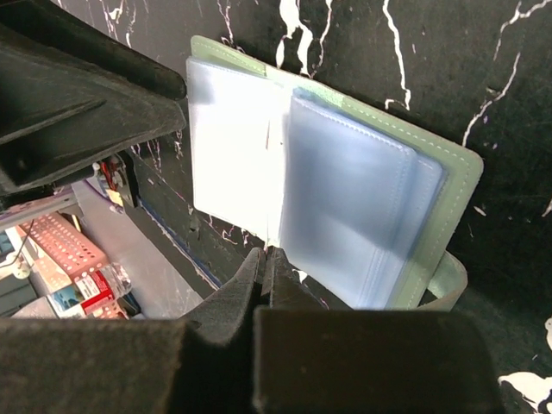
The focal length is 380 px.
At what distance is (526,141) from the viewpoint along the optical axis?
0.348 feet

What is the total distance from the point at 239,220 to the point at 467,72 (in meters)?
0.154

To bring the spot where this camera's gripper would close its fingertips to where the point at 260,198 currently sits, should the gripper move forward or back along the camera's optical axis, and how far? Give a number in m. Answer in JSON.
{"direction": "forward", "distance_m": 0.060}

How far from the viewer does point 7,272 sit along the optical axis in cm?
128.8

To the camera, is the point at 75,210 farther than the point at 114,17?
Yes

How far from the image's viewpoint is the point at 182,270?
16.00 inches

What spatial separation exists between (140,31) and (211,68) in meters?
0.115

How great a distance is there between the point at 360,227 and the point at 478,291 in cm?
5.1

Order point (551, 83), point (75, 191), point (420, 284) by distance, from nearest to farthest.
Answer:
1. point (551, 83)
2. point (420, 284)
3. point (75, 191)

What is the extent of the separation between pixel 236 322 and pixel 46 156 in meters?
0.151

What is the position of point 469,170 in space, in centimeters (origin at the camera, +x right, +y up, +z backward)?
(6.3, 1.2, -11.9)

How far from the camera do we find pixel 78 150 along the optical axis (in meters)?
0.179

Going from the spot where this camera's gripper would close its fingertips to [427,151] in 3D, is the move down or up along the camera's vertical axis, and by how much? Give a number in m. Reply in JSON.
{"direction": "up", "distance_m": 0.038}

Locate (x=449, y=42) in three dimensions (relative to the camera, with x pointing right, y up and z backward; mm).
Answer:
(53, 50, -112)

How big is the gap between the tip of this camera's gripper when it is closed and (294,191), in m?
0.043

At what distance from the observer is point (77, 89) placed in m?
0.162

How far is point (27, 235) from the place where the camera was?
31.90 inches

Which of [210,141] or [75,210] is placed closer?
[210,141]

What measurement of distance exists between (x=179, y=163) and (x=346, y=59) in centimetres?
19.1

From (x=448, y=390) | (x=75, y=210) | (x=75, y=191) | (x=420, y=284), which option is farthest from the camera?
(x=75, y=210)

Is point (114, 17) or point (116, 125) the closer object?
point (116, 125)

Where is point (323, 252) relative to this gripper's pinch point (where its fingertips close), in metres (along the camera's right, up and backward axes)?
(0.027, -0.003, -0.034)

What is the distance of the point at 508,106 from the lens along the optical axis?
0.106 meters

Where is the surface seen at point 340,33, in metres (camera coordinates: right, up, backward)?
(0.024, 0.065, -0.140)

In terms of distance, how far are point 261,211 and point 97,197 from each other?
47.3 cm

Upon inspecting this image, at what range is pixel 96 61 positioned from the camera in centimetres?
18.4

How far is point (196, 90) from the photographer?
0.653ft
